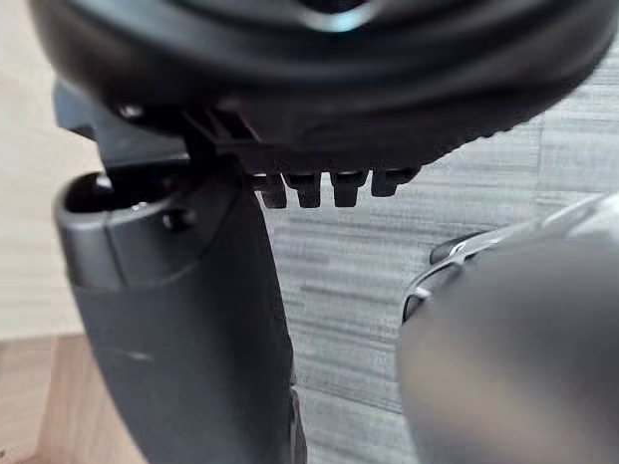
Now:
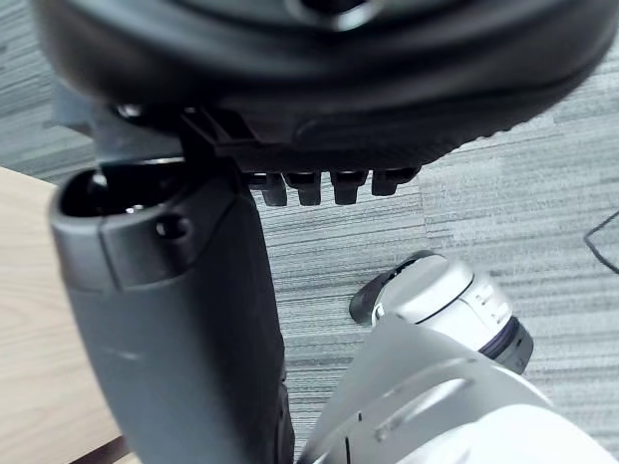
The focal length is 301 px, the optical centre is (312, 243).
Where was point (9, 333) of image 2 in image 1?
hidden
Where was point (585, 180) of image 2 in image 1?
out of view
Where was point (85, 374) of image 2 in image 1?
hidden
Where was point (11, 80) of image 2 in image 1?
out of view
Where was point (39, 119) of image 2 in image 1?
hidden
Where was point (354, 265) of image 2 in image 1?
[443, 215]
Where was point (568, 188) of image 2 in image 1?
out of view
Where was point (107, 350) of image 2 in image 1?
on the gripper
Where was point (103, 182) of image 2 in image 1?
on the gripper
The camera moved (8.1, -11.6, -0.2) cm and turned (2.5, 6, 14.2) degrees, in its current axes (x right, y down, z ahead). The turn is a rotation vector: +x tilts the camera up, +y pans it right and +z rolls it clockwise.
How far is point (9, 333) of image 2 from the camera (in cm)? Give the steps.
Same point in image 1: hidden, so can't triangulate
Estimated depth ≈ 37.4 cm
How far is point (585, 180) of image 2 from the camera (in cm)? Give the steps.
Same point in image 1: out of view, so can't triangulate
Estimated depth ≈ 49.6 cm
